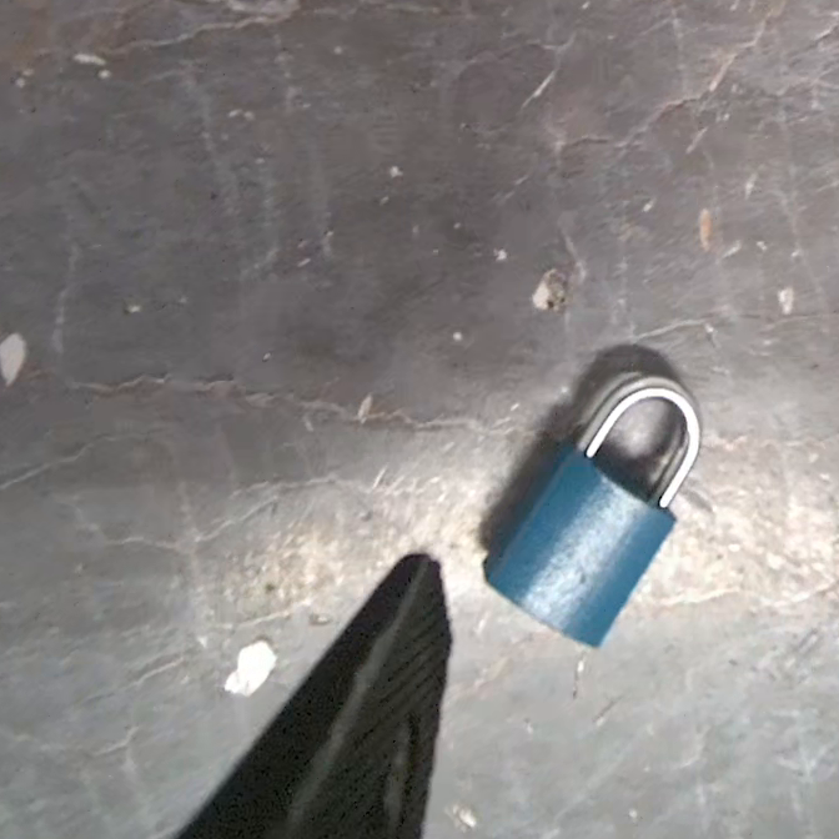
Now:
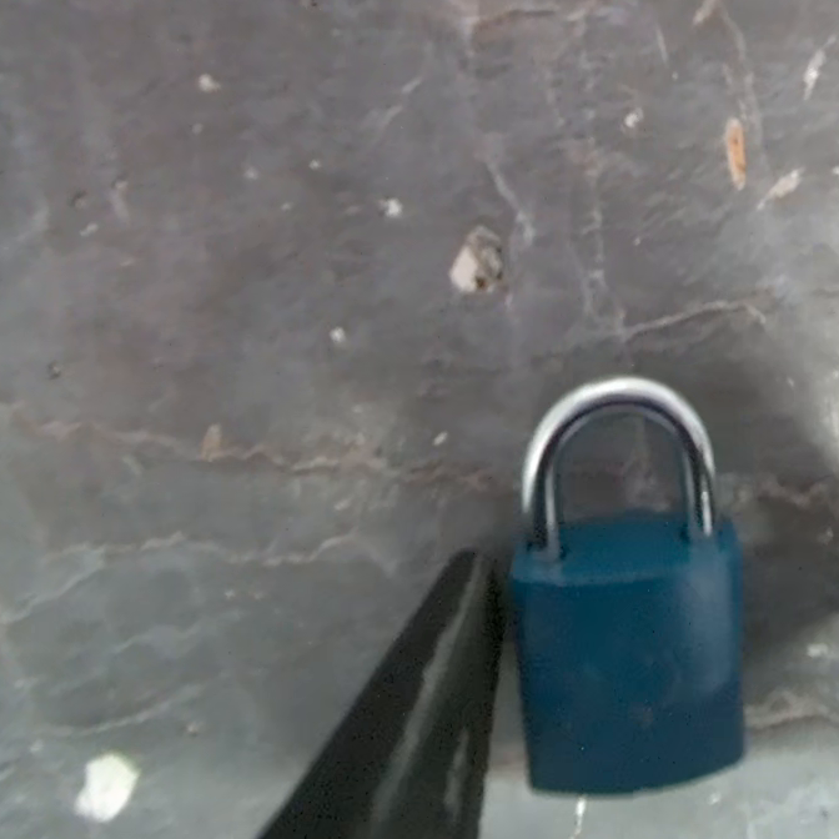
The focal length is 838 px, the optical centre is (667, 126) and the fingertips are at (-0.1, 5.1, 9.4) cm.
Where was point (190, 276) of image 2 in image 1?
[366, 295]
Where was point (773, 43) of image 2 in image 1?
[729, 166]
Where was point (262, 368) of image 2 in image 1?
[406, 358]
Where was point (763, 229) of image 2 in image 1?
[717, 276]
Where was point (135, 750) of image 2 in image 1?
[277, 639]
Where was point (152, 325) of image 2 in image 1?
[337, 327]
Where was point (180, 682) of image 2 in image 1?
[318, 584]
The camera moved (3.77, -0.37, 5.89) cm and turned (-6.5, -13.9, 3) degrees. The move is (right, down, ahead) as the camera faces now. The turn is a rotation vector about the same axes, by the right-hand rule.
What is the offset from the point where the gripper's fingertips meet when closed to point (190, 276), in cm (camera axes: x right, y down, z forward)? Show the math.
Same point in image 1: (366, 295)
Lens distortion: small
Corrected for the turn = (366, 295) rotated by (6.5, 13.9, -3) degrees = (590, 201)
Parallax in x = 590 − 190 = 400 px
Pixels from centre = 590 − 667 = -77 px
Depth = (focal length × move right − pixels from centre × move ahead) / parallax = (838 × 3.77 − (-77) × 5.89) / 400 = (3159.26 − (-453.53)) / 400 = 3612.79 / 400 = 9.0 cm
Right of the camera = (x − centre x) × depth / focal length = (190 − 667) × 9.0 / 838 = -5.1 cm
Down from the camera = (y − centre y) × depth / focal length = (276 − 126) × 9.0 / 838 = 1.6 cm
From the fingertips = (right, down, depth) − fingertips = (-5.1, 1.6, 9.0) − (-0.1, 5.1, 9.4) = (-5.0, -3.5, -0.4) cm
Between the fingers? no
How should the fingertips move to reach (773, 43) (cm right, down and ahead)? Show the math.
Same point in image 1: (729, 166)
Lens distortion: small
Corrected for the turn = (729, 166) rotated by (6.5, 13.9, -3) degrees = (941, 61)
Parallax in x = 941 − 773 = 168 px
Pixels from centre = 941 − 667 = 274 px
Depth = (focal length × move right − pixels from centre × move ahead) / parallax = (838 × 3.77 − 274 × 5.89) / 168 = (3159.26 − 1613.86) / 168 = 1545.4 / 168 = 9.2 cm
Right of the camera = (x − centre x) × depth / focal length = (773 − 667) × 9.2 / 838 = 1.2 cm
Down from the camera = (y − centre y) × depth / focal length = (43 − 126) × 9.2 / 838 = -0.9 cm
From the fingertips = (right, down, depth) − fingertips = (1.2, -0.9, 9.2) − (-0.1, 5.1, 9.4) = (1.3, -6.0, -0.2) cm
Between the fingers? no
